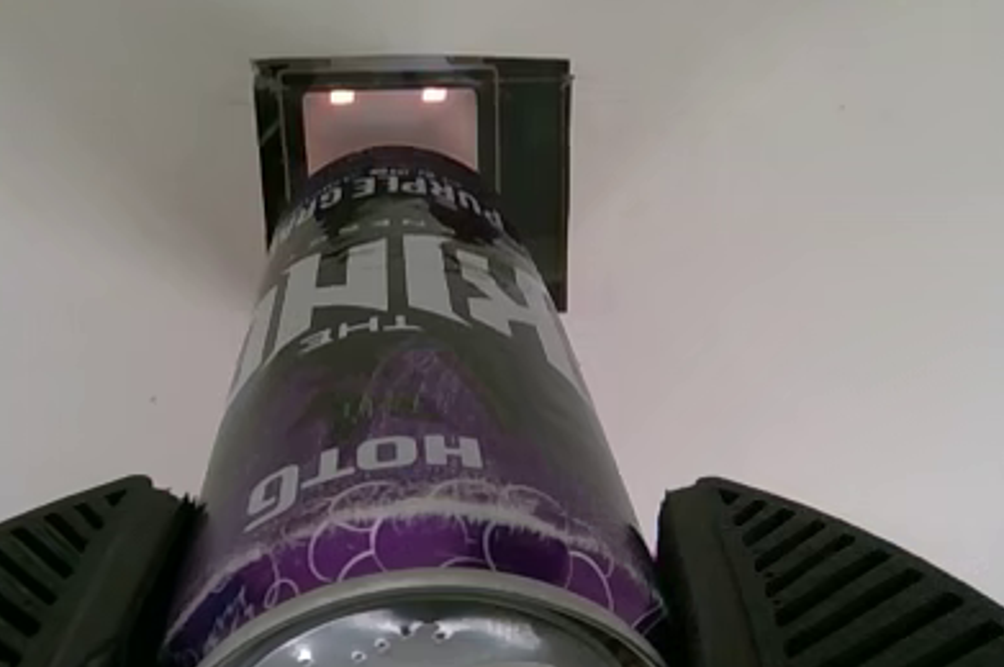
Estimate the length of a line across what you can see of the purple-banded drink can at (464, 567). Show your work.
Physical size: about 4.7 cm
Edges: (199, 535), (653, 590)
Size in pixels = sqrt((653 - 199)^2 + (590 - 535)^2) = 457 px
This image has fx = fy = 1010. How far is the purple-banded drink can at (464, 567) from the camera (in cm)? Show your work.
Depth = focal length * physical size / size in pixels = 1010 * 4.7 / 457 = 10.4 cm
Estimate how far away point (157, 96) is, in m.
0.212
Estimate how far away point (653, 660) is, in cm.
9.8
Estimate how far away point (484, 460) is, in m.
0.105
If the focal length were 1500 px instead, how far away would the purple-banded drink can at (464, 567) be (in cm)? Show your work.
Depth = focal length * physical size / size in pixels = 1500 * 4.7 / 457 = 15.4 cm
